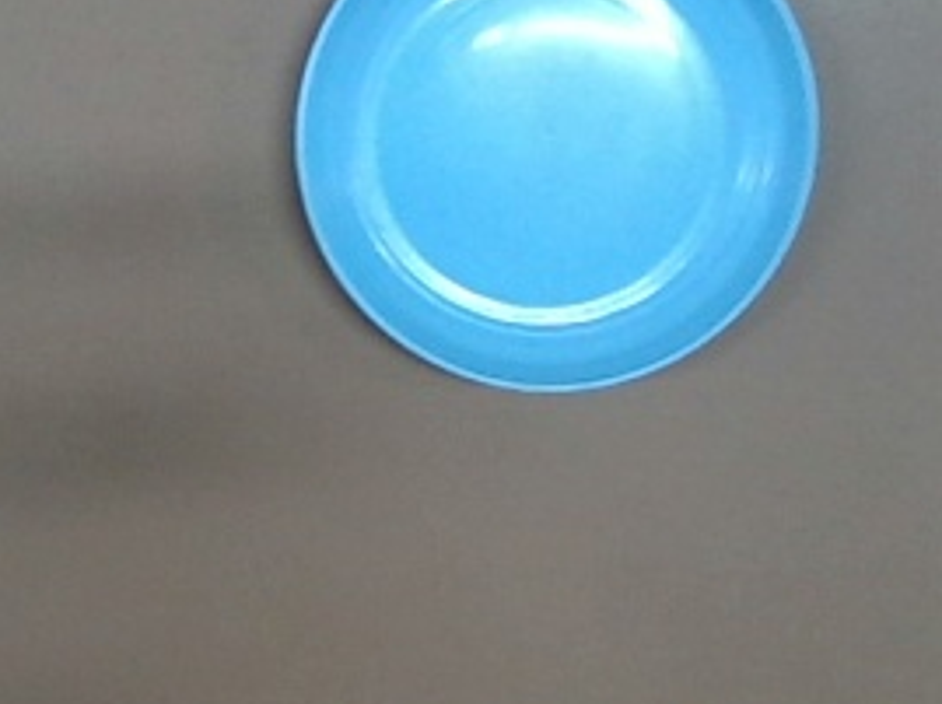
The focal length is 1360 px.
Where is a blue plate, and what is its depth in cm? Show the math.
Location: (558, 134)
Opposite edges: (295, 133), (821, 133)
Size in the image = 821 − 295 = 526 px
True size ≈ 19.8 cm
Depth = focal length × true size ÷ size in the image = 1360 × 19.8 ÷ 526 = 51.2 cm
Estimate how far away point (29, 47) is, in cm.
54.1
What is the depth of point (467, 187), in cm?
53.8
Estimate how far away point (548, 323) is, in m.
0.54
